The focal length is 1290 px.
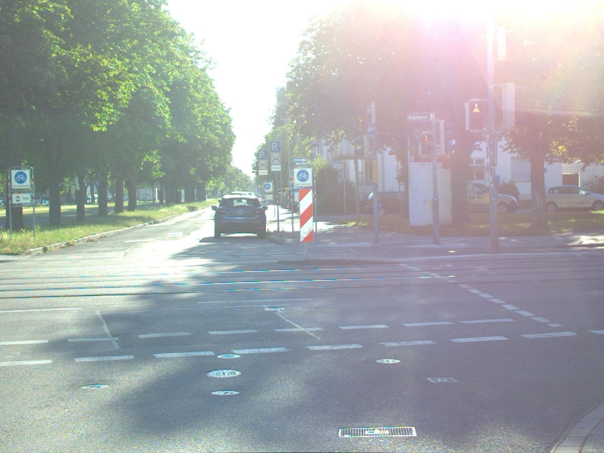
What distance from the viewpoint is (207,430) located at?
8361 mm

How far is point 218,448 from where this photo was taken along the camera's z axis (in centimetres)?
780

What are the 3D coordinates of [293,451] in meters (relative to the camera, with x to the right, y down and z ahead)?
(-0.05, 1.34, 7.73)

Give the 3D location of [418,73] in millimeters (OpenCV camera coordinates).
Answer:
(3344, -4347, 37006)

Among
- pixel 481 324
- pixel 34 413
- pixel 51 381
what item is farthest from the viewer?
pixel 481 324

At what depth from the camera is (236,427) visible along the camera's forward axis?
27.7 ft

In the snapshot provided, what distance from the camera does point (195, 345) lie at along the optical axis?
12.5 meters

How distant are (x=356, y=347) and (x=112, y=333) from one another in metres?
2.93

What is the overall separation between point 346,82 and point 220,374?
3428 centimetres

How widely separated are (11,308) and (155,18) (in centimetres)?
3375

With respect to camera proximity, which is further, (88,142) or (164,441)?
(88,142)

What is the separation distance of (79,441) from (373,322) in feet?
21.7

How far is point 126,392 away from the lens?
993 centimetres

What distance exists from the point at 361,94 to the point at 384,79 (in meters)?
1.68

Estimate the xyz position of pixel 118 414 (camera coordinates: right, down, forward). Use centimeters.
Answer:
(-128, 130, 899)

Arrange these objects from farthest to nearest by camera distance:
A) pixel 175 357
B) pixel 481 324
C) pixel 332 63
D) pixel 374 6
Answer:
pixel 332 63, pixel 374 6, pixel 481 324, pixel 175 357

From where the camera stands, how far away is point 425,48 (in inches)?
1475

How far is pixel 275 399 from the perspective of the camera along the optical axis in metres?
9.52

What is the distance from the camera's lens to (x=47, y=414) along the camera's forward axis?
9093mm

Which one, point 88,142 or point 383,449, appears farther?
point 88,142

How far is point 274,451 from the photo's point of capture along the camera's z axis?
769 centimetres

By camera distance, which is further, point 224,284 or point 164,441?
point 224,284

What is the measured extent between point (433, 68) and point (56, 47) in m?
10.9
